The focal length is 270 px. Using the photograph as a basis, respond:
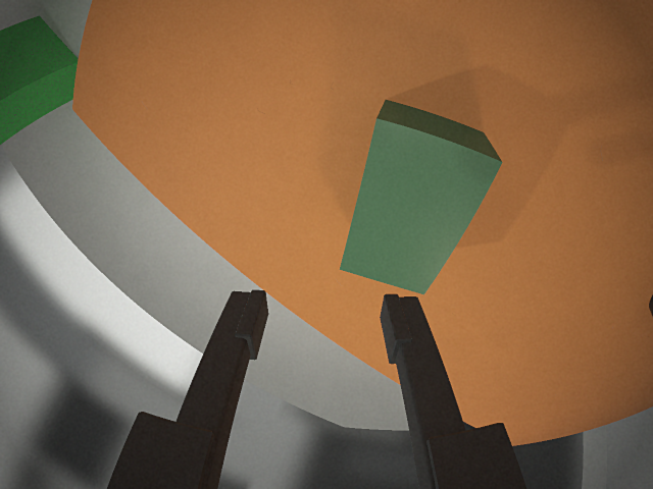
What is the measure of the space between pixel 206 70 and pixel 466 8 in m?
0.17

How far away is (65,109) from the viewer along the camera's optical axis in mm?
1186

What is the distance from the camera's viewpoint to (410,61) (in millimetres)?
118

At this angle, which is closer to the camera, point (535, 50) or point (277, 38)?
point (535, 50)

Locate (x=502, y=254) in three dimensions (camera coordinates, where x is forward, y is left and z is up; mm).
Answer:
(181, -137, -8)

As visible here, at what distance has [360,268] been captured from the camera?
17.4cm

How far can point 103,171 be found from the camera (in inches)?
59.87

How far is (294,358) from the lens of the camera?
2.62 m

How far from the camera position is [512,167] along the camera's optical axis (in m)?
0.14

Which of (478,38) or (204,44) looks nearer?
(478,38)

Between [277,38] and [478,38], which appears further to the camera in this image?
[277,38]

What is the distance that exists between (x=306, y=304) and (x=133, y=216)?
2131 mm

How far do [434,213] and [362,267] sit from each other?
61 mm

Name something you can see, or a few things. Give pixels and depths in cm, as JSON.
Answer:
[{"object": "block", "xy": [416, 196], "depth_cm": 12.8}]

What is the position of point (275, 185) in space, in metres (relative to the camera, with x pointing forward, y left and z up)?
(0.202, 0.039, 0.045)

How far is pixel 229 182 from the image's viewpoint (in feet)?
0.70

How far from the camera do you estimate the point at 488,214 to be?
0.539 ft
